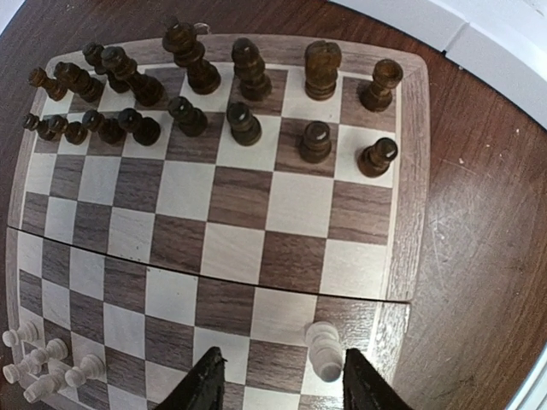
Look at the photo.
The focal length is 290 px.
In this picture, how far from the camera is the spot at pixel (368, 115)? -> 14.2 cm or so.
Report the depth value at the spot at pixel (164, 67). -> About 15.4 cm.
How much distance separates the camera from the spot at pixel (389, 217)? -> The camera is 13.8 cm from the spot at pixel (389, 217).
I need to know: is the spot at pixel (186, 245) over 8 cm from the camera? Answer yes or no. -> Yes
